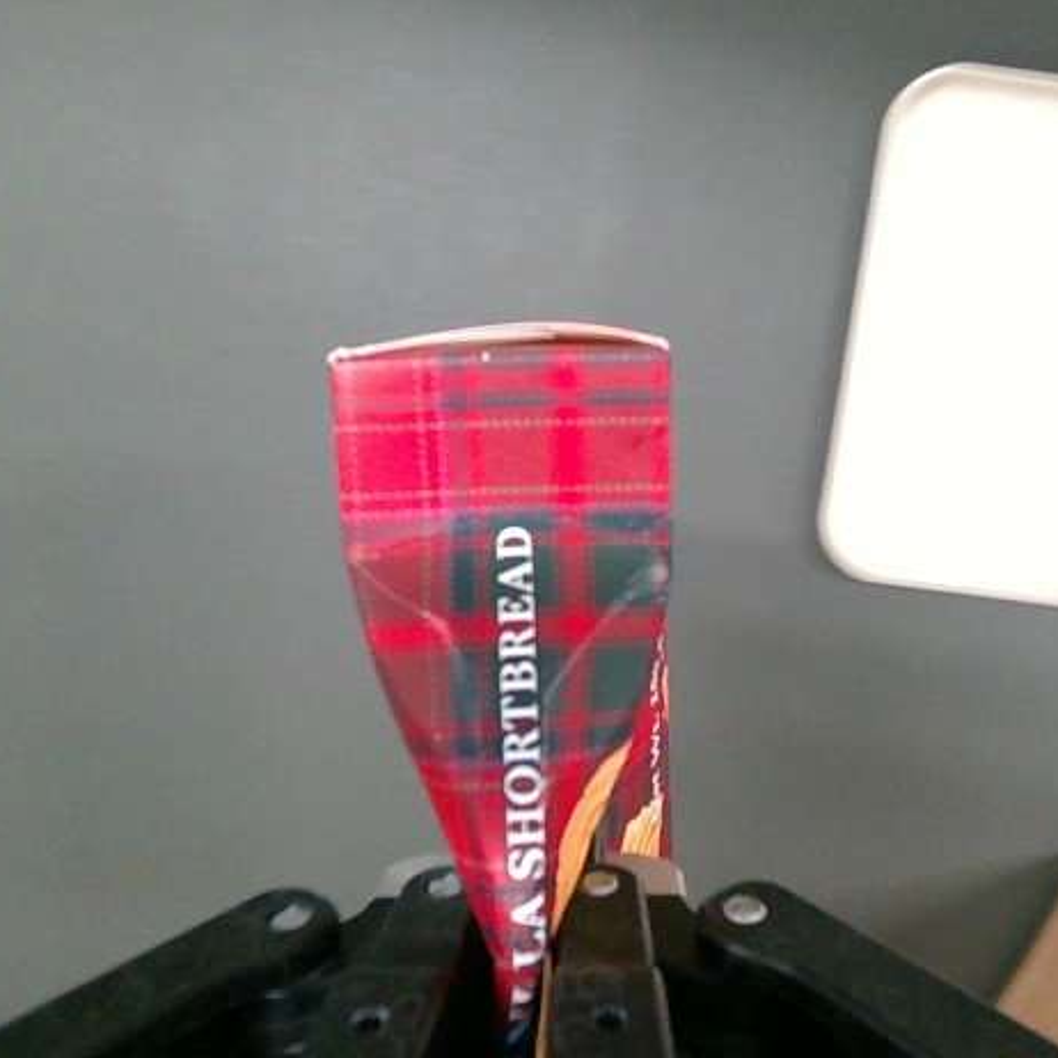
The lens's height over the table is 47.9cm.
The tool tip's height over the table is 32.5cm.
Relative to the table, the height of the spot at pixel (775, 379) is 0.0cm.
